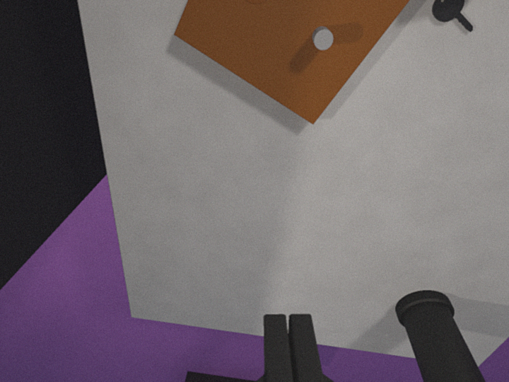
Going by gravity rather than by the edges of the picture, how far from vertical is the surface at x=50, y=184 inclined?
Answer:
0°
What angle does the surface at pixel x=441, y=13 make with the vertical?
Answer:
90°
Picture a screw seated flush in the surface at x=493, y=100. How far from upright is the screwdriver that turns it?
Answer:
0°
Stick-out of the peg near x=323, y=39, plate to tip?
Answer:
2.4 centimetres
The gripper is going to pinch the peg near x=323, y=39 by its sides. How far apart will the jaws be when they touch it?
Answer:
1.7 centimetres
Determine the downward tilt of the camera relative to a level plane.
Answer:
56°
